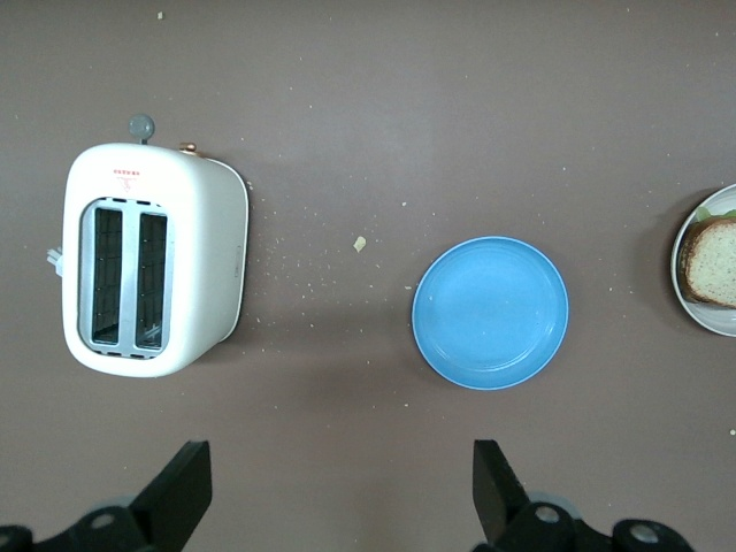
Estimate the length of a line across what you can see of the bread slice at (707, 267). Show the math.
Actual span ≈ 10.2 cm
Edges: (707, 219), (707, 303)
Apparent span = 303 − 219 = 84 px
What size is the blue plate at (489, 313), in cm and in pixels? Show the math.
Actual span ≈ 19.6 cm
Edges: (413, 313), (567, 313)
Apparent span = 567 − 413 = 154 px
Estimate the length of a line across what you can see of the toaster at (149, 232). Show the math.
Actual span ≈ 21.7 cm
Edges: (139, 377), (155, 146)
Apparent span = √((155 − 139)² + (377 − 146)²) = 232 px
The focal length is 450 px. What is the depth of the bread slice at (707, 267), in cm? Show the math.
Distance = focal length × actual span / apparent span = 450 × 10.2 / 84 = 54.6 cm
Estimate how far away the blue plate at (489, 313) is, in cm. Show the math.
Distance = focal length × actual span / apparent span = 450 × 19.6 / 154 = 57.3 cm
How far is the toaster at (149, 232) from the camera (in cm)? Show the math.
Distance = focal length × actual span / apparent span = 450 × 21.7 / 232 = 42.1 cm
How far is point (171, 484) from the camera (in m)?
0.12
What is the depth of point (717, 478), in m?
0.62
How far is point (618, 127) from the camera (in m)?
0.55
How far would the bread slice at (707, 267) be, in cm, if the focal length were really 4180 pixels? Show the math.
Distance = focal length × actual span / apparent span = 4180 × 10.2 / 84 = 507.6 cm
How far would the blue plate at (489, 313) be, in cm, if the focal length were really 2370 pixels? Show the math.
Distance = focal length × actual span / apparent span = 2370 × 19.6 / 154 = 301.6 cm
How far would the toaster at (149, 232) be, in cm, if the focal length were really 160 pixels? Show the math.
Distance = focal length × actual span / apparent span = 160 × 21.7 / 232 = 15.0 cm
